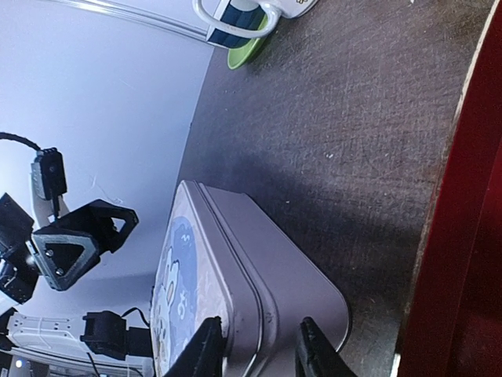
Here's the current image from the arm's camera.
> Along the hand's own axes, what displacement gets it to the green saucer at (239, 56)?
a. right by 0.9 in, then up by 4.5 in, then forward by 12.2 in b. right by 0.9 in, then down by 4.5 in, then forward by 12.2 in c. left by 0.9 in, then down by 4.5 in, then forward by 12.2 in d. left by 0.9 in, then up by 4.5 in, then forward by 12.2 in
d
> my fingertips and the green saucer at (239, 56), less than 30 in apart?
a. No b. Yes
b
